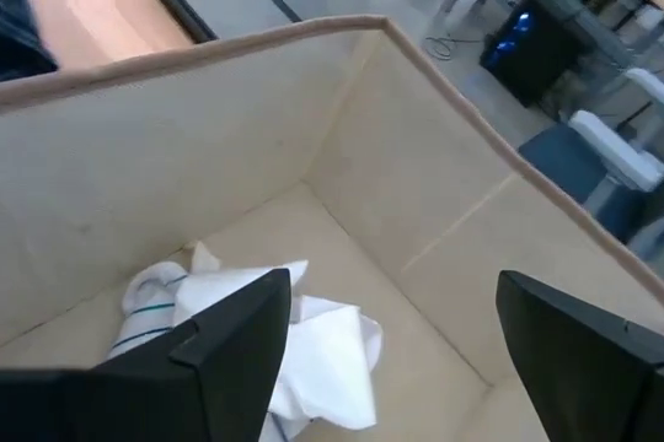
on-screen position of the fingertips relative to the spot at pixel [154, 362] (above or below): Above
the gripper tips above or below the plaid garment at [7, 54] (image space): Below
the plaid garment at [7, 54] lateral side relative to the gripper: Left
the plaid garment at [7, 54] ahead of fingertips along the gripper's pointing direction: 27 cm
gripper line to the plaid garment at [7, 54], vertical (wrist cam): Up by 7 cm
